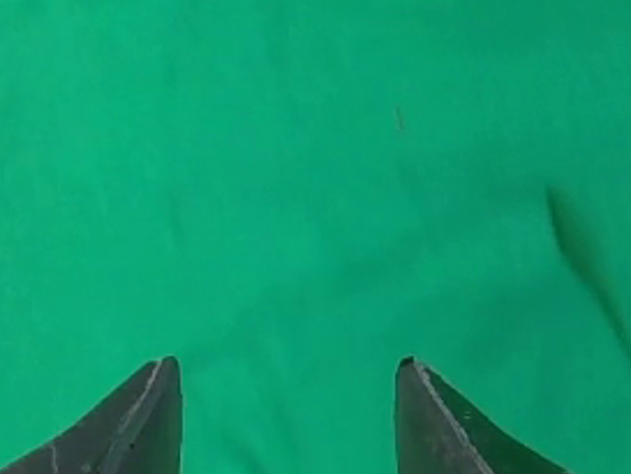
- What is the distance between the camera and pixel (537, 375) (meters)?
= 0.268
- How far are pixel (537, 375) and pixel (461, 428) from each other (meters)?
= 0.166
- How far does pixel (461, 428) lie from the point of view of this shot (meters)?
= 0.110
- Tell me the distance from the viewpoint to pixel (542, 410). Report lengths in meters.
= 0.268
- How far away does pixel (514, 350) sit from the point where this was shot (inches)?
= 10.6
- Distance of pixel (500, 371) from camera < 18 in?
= yes
